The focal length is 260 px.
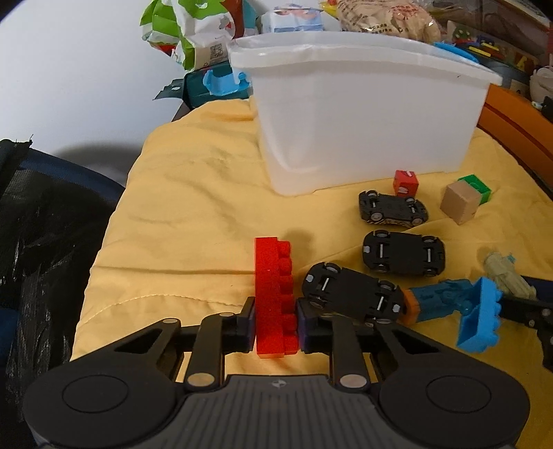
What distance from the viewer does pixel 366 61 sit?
143 mm

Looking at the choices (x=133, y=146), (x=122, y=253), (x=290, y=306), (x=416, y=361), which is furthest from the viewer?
(x=133, y=146)

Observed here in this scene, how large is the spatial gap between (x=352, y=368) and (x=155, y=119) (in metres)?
0.771

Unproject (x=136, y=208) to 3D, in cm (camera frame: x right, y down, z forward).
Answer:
(-15.7, -4.1, 25.9)

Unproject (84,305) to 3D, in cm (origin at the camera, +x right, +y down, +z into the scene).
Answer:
(-17.5, 5.5, 18.5)

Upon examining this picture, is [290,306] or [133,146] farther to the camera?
[133,146]

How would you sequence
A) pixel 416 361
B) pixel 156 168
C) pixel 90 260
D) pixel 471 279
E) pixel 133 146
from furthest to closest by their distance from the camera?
1. pixel 133 146
2. pixel 90 260
3. pixel 156 168
4. pixel 471 279
5. pixel 416 361

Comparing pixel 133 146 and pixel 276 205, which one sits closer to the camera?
pixel 276 205

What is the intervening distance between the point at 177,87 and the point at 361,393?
1.990ft

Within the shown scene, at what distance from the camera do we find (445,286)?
0.484 feet

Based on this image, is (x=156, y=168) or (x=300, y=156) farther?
(x=156, y=168)

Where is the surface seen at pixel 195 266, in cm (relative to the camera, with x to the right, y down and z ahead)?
(-6.4, 1.7, 19.9)

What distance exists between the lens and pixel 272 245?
159mm

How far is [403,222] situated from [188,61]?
440mm

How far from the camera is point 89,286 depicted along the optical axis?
198 mm

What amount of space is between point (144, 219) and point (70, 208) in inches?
18.22

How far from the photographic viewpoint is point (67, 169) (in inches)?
16.64

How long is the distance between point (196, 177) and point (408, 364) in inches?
10.71

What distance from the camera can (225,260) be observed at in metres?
0.200

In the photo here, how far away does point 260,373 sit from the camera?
0.471ft

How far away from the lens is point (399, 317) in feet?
0.488

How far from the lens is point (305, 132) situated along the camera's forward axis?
0.630 ft

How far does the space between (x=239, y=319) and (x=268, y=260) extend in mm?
56
